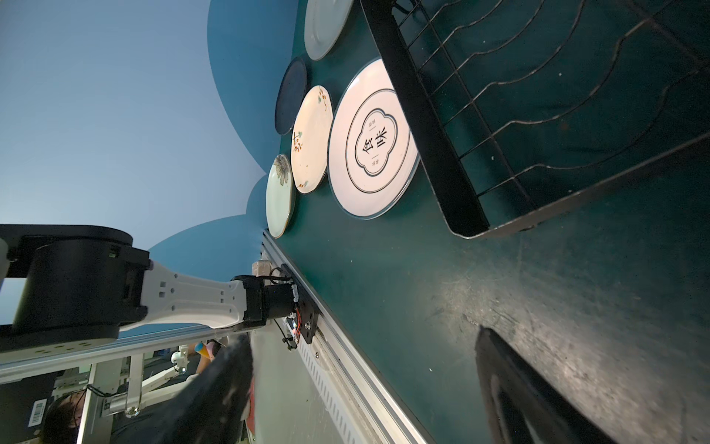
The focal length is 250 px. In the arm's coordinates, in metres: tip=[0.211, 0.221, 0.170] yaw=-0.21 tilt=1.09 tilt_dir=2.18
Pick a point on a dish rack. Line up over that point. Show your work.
Dish rack: pixel (553, 96)
Going straight down, the gripper lands at: (530, 298)
Error right in the image ≈ 0.032 m
Error up in the image ≈ 0.137 m
Image right, in the arm's axes = (cos(yaw), sin(yaw)) = (cos(-0.21), sin(-0.21)) = (0.978, -0.208)
Image up, in the arm's axes = (-sin(yaw), cos(yaw)) = (0.208, 0.978)
Move = error right × image right + error up × image up = 0.032 × (0.978, -0.208) + 0.137 × (0.208, 0.978) = (0.060, 0.127) m
Goal = tip + move = (0.211, 0.221) + (0.060, 0.127) = (0.271, 0.348) m
Length of the move = √(0.060² + 0.127²) = 0.140 m
Lined up before moving (within 0.02 m)? 0.140 ≥ 0.02, so no
